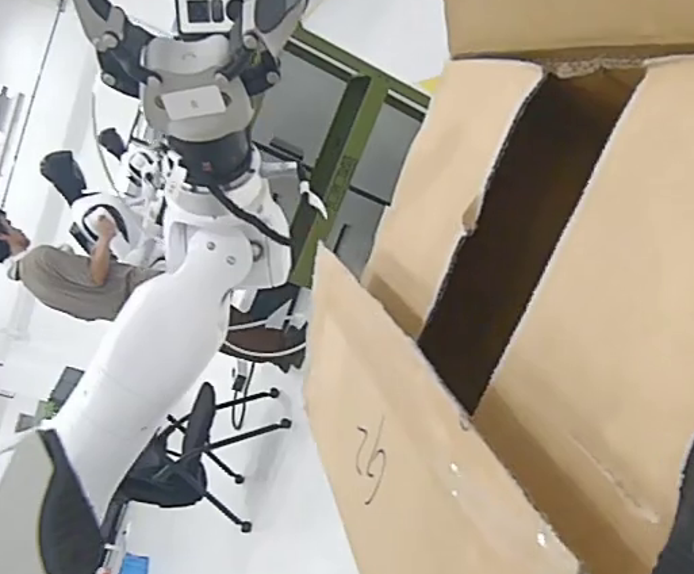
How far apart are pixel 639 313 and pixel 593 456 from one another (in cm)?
4.1

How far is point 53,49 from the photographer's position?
641.2 cm

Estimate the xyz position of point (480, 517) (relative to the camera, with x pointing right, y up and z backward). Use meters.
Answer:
(0.034, -0.061, -0.162)

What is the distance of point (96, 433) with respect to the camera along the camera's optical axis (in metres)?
0.54

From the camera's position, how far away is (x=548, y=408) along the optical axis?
0.621 ft

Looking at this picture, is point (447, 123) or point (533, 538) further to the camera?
point (447, 123)

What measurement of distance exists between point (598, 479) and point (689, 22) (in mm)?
125

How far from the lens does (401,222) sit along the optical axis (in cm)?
33.4

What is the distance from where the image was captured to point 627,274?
0.18 meters

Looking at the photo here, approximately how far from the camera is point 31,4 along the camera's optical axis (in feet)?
21.13

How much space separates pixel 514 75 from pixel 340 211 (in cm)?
193.2

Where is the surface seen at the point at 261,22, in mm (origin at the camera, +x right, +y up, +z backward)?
(-55, 162, -437)

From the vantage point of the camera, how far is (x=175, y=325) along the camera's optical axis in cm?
53.9

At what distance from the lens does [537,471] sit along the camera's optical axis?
0.18m

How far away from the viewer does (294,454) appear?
2.99 m

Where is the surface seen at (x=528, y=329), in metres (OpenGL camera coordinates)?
(0.058, -0.014, -0.209)

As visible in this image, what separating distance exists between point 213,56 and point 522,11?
25.6 centimetres

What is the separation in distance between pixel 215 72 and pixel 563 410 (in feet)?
1.17

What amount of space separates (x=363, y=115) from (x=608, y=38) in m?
1.82
